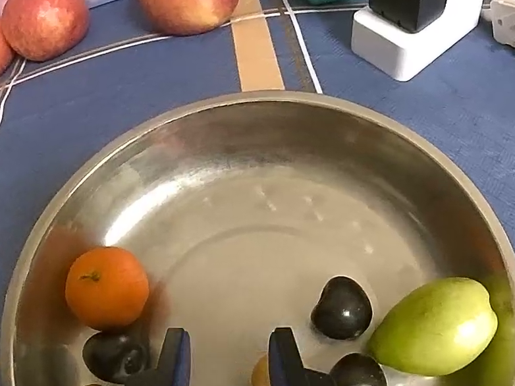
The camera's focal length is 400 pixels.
The orange at (108,288) measures 3.9 cm across.
The depth at the steel bowl at (243,198) is 20.8 cm.
